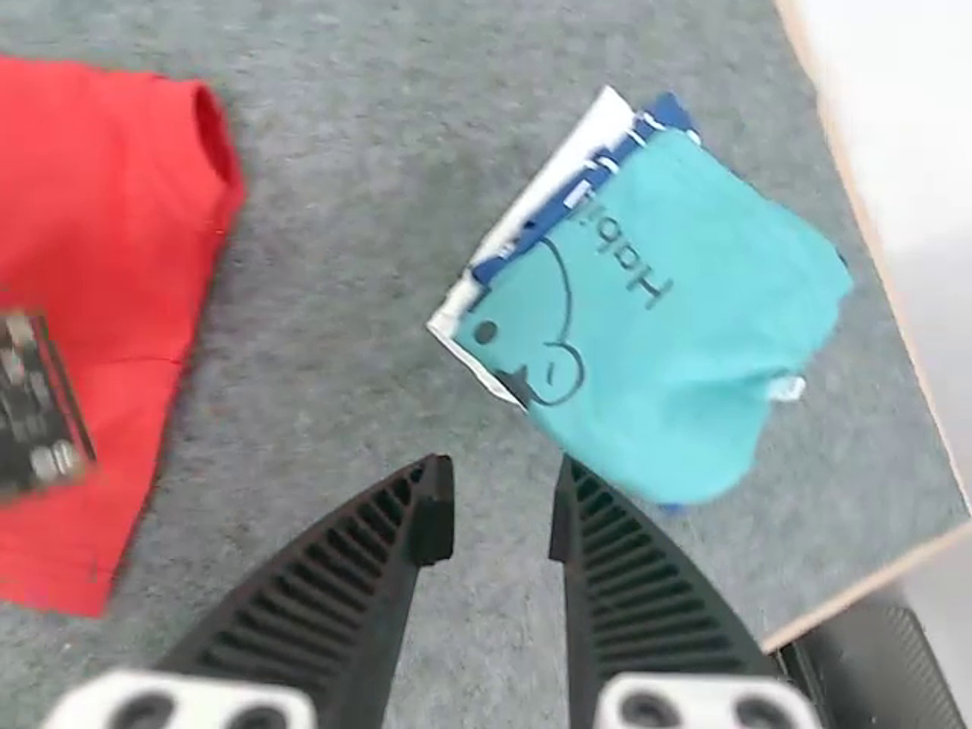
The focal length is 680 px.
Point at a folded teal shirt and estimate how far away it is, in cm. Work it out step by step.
Pixel: (685, 365)
Endpoints: (520, 195), (780, 402)
Apparent size = √((780 − 520)² + (402 − 195)²) = 332 px
Actual size ≈ 16.7 cm
Depth = focal length × actual size / apparent size = 680 × 16.7 / 332 = 34.2 cm
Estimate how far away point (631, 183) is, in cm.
33.7
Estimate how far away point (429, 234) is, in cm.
34.1
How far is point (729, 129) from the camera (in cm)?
42.1
